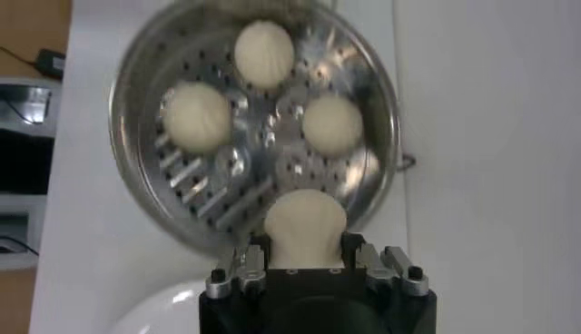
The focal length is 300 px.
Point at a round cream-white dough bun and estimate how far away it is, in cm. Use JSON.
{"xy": [263, 49], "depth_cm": 34.2}
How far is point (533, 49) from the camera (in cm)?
68.7
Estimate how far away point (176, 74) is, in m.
0.363
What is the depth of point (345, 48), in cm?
35.5
